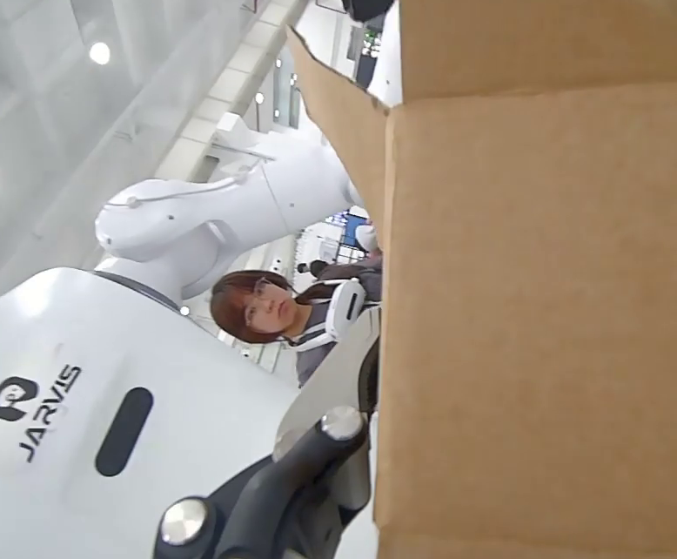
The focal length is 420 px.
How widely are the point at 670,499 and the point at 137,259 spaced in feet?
1.754

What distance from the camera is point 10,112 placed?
411.9 centimetres

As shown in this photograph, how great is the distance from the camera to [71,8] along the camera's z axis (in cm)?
431.4

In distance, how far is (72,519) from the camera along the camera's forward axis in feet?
1.016

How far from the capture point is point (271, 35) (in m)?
6.388

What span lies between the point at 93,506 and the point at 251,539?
0.334 metres

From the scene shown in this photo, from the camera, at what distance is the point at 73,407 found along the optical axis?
32.7cm

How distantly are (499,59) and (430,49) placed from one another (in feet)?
0.040

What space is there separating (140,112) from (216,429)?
5.798 metres

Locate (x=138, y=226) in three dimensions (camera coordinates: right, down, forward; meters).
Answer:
(-0.222, -0.058, 0.499)

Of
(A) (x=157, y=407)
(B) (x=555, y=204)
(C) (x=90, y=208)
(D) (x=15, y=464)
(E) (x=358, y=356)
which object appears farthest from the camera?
(C) (x=90, y=208)

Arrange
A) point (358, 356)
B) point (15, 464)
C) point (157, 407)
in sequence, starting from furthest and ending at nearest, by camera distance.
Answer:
point (157, 407) → point (15, 464) → point (358, 356)

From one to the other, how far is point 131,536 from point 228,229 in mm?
337

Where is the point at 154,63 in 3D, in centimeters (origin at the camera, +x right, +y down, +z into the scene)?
(-217.4, -255.1, 530.9)

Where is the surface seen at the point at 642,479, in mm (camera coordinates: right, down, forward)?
(40, 26, 47)

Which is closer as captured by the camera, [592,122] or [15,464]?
[592,122]

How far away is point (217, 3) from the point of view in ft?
19.419

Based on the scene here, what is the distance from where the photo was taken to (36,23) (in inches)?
158.09

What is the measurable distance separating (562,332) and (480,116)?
0.040 metres

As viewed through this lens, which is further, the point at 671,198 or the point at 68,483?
the point at 68,483

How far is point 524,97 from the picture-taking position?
0.228ft

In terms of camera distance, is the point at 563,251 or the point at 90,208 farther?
the point at 90,208

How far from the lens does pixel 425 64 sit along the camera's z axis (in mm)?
73
